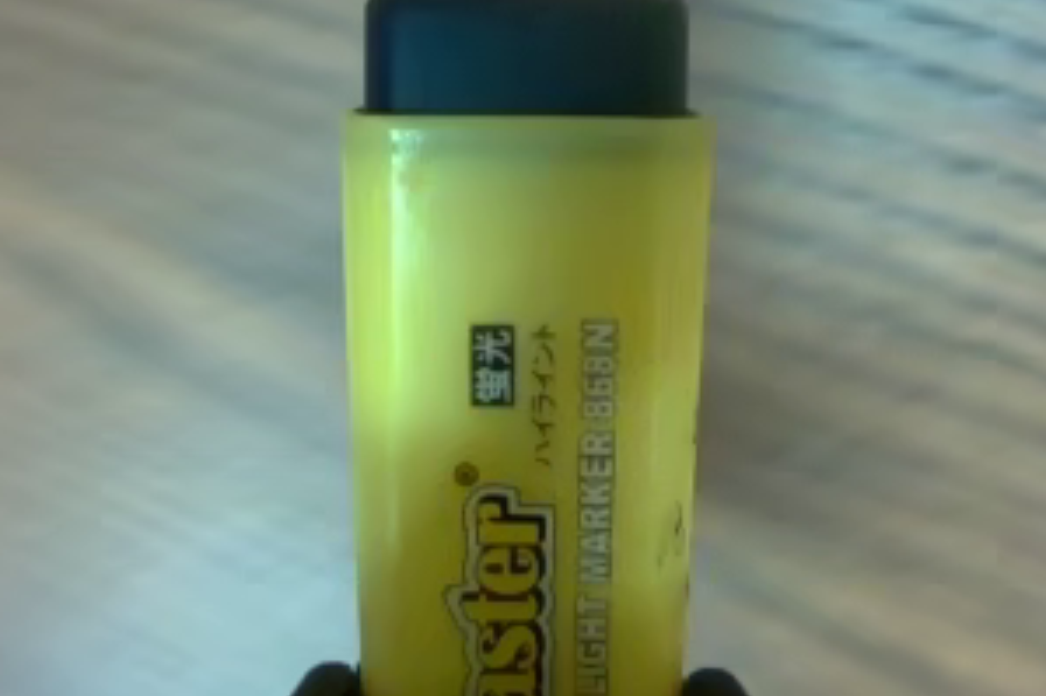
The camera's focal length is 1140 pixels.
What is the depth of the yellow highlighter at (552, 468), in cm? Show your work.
True size ≈ 2.3 cm
Opposite edges: (358, 468), (690, 468)
Size in pixels = 690 - 358 = 332 px
Depth = focal length × true size / size in pixels = 1140 × 2.3 / 332 = 7.9 cm
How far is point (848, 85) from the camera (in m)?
0.140
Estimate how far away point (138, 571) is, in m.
0.169
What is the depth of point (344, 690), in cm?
8.5
